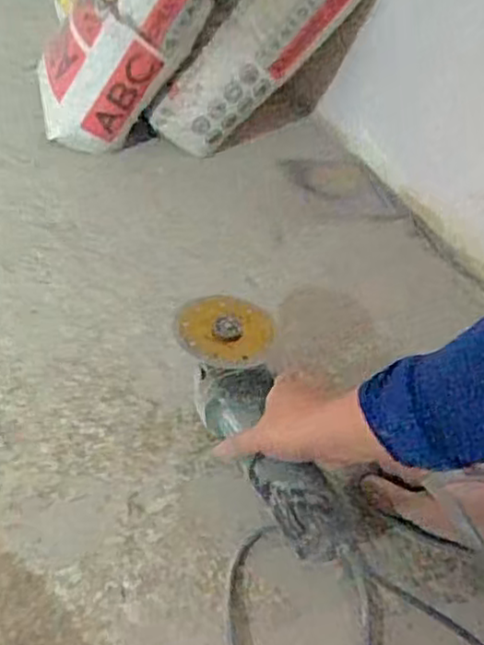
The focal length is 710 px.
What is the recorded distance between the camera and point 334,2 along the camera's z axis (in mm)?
1157

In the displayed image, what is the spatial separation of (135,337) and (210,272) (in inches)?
6.87

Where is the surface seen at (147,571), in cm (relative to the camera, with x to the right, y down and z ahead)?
(-8.1, 21.5, 58.6)

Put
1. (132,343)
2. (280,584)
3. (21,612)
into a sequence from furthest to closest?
(132,343) → (280,584) → (21,612)

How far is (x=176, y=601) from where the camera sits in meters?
0.571

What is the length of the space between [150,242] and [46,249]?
15.2 centimetres

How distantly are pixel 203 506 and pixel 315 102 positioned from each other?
0.888 m

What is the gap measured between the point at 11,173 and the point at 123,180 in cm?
18.0

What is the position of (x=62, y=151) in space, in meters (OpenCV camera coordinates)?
(-0.284, -0.265, 1.126)

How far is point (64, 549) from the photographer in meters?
0.590

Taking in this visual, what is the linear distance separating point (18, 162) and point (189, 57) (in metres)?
0.307

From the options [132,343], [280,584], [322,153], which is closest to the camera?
[280,584]

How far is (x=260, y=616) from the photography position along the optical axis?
1.875 ft

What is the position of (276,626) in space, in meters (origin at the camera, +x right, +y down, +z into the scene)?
(0.028, 0.251, 0.567)

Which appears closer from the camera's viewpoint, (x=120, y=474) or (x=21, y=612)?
(x=21, y=612)

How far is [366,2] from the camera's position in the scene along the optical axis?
47.10 inches

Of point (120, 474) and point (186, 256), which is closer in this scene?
point (120, 474)

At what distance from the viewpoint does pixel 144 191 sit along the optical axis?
1152mm

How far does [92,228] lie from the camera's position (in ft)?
3.239

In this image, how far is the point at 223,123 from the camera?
1.193 meters

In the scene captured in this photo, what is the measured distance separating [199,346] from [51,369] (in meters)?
0.184

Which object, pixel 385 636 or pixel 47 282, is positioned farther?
pixel 47 282

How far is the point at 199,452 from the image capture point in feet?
2.312
